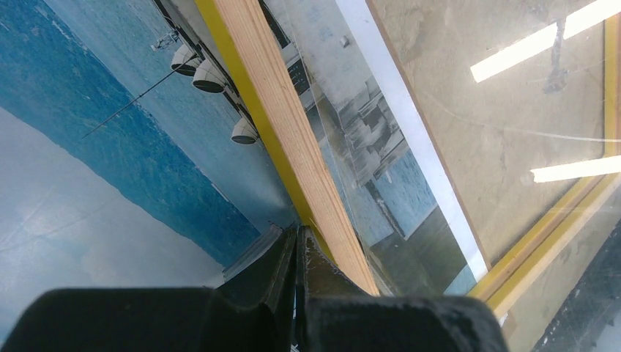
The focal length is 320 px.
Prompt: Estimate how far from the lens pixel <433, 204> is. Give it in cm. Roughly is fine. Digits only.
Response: 20

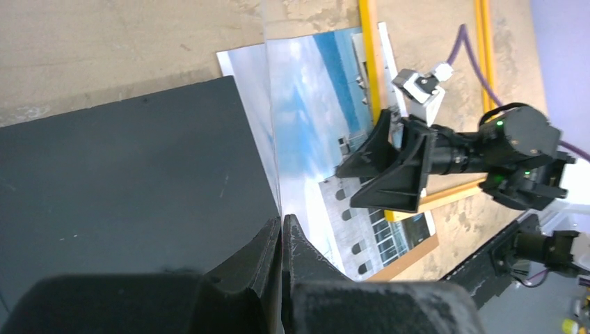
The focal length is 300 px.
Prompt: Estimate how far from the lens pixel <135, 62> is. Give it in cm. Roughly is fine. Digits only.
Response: 34

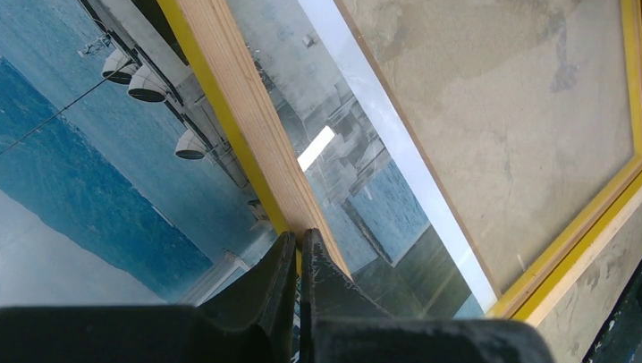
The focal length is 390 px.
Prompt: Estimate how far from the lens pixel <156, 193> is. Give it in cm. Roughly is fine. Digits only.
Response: 14

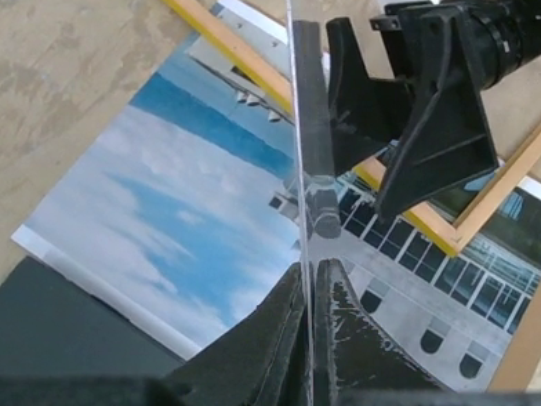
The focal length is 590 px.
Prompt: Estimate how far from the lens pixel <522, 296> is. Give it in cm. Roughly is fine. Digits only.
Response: 49

